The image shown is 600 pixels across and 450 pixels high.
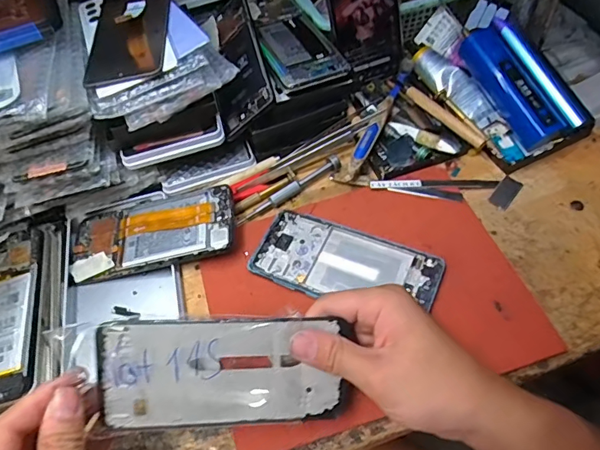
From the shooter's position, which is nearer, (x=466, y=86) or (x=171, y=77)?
(x=171, y=77)

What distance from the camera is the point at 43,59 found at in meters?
0.39

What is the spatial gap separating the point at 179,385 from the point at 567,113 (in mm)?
417

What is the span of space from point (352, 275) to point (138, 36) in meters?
0.29

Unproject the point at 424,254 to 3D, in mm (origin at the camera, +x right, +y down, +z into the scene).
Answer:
(107, 26, 396)

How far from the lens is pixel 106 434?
29.3 centimetres

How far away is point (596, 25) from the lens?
2.140 feet

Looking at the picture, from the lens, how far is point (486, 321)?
0.37m

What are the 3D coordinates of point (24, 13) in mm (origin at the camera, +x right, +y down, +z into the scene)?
(-238, -183, 398)

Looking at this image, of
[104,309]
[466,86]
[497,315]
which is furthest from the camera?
[466,86]

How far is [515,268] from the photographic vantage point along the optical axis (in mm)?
394

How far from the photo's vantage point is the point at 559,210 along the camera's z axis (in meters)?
0.42

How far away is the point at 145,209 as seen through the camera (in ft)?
1.46

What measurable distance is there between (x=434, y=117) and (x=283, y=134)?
156 mm

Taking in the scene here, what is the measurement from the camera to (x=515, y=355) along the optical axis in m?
0.35

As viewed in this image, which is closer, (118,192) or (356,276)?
(356,276)

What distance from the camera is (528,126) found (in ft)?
1.45

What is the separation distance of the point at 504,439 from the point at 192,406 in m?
0.19

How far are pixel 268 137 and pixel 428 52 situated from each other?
0.646ft

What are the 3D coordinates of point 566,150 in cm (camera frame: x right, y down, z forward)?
(26.1, -7.3, 45.3)

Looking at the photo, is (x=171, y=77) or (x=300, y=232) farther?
(x=300, y=232)

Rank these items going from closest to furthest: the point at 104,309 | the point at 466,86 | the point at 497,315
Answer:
the point at 497,315, the point at 104,309, the point at 466,86

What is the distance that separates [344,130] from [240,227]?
5.60 inches
